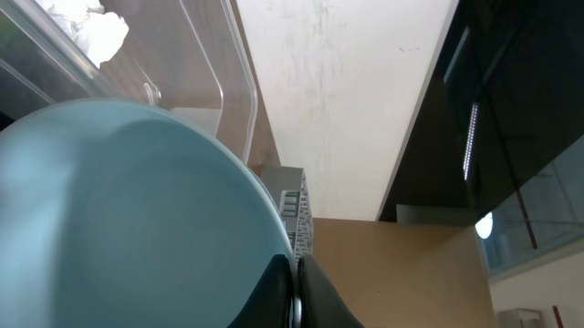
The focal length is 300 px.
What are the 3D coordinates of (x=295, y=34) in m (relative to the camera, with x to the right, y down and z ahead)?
(0.002, -0.240, 0.543)

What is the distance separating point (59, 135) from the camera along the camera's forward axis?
109 mm

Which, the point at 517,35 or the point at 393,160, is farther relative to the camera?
the point at 393,160

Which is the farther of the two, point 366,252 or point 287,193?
point 366,252

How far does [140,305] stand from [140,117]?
0.086 metres

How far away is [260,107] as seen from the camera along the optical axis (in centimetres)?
68.0

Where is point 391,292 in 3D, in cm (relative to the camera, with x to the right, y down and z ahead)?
(37.8, 49.2, 113.9)

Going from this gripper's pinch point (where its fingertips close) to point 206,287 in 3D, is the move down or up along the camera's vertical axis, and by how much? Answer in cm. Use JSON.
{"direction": "down", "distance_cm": 2.1}

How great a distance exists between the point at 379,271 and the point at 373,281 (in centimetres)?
4.6

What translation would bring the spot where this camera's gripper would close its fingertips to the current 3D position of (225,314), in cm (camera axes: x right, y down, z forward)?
(-2.9, 3.2, 3.4)

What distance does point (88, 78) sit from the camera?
0.205 metres

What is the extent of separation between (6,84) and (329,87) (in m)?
0.558

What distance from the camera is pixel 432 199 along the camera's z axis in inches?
45.31

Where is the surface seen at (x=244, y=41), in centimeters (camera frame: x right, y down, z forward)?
(-9.2, -22.6, 54.2)

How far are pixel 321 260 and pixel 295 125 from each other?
689mm

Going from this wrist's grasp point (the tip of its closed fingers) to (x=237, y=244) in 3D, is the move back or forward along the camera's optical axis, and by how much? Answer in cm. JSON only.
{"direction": "forward", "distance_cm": 3.1}

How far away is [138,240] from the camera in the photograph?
0.438 ft

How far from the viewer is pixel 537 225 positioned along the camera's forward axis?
5.697 feet

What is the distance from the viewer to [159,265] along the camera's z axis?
0.442 feet

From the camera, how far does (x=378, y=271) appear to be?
1.184 metres

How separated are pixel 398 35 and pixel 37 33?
0.515 metres

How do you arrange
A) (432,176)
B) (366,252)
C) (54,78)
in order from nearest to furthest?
(54,78), (432,176), (366,252)

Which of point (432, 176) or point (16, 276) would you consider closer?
point (16, 276)

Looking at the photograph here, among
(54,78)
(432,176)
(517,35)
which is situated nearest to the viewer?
(54,78)

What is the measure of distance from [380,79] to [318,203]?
2.190 ft

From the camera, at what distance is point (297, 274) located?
0.088 m

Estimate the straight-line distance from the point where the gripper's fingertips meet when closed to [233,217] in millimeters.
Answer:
40
